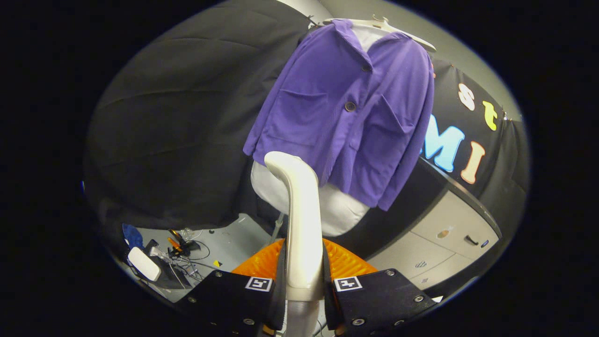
Length of the straight line joining pixel (379, 129) and pixel (399, 210)?
[A] 0.556 m
[B] 0.257 m
-> B
What distance is there between the white garment located at (337, 210) and the steamer located at (299, 220)?
[A] 0.197 m
[B] 0.296 m
-> A
is the jacket located at (346, 117) further away than 0.2 m from cam
[A] No
[B] Yes
-> B
Which one is closer to the lens, the grey floor located at (229, 238) or the white garment located at (337, 210), in this image?
[A] the grey floor
[B] the white garment
-> B
Say which is nearer to the lens: the steamer located at (299, 220) or pixel (399, 210).
[A] pixel (399, 210)
[B] the steamer located at (299, 220)
-> B
Next, the distance between the grey floor located at (229, 238) and pixel (222, 72).
[A] 2.788 m
[B] 1.398 m
-> B
